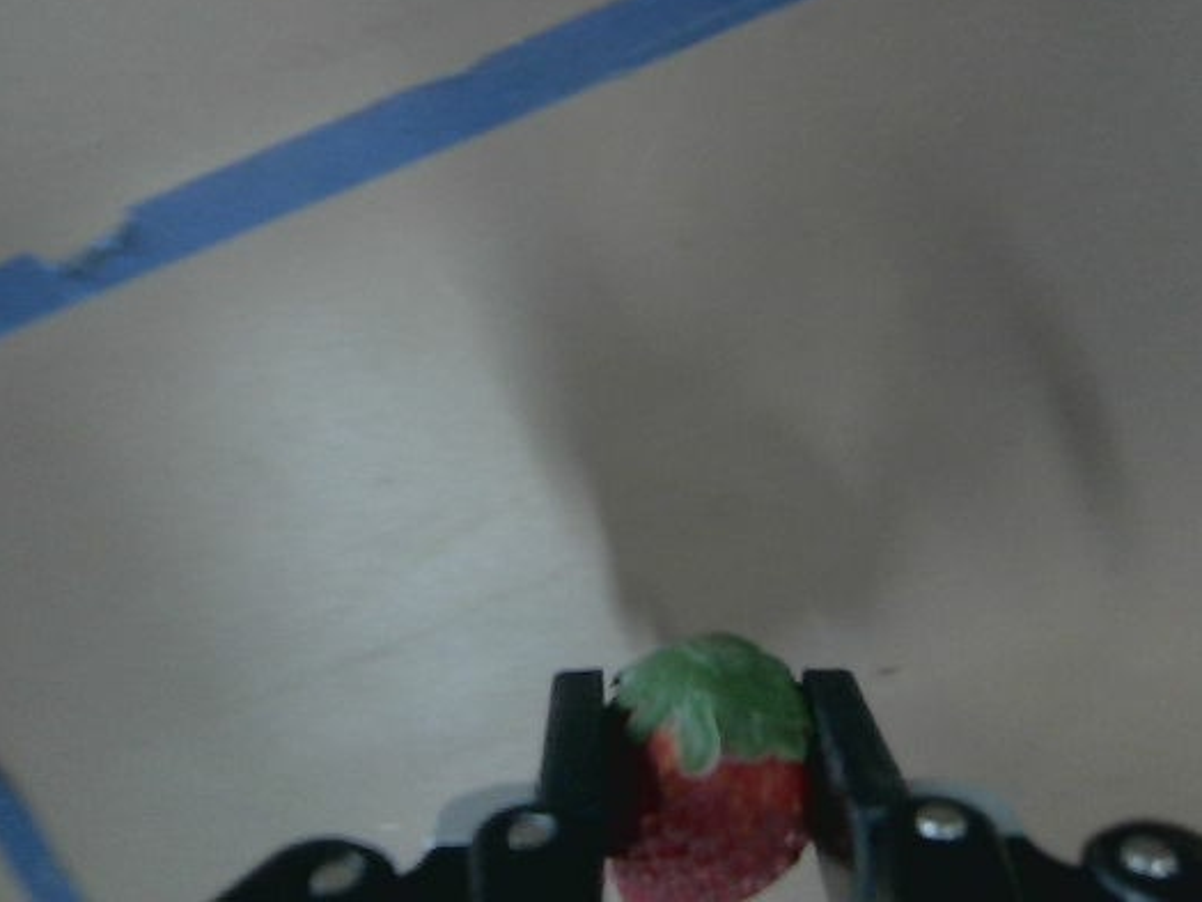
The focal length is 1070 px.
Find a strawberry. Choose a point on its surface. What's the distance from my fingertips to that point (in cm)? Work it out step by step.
Where the fingertips would meet: at (703, 738), depth: about 16.0 cm
Strawberry: at (714, 708), depth: about 13.6 cm
Forward = object depth - fingertip depth = 13.6 - 16.0 = -2.4 cm
Right of the fingertips: about -0.1 cm
Down from the fingertips: about -1.3 cm
Distance = sqrt(forward^2 + right^2 + down^2) = sqrt((-2.4)^2 + (-0.1)^2 + (-1.3)^2) = 2.7 cm
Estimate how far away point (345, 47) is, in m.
0.16
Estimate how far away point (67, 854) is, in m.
0.19
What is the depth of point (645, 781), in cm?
13.3
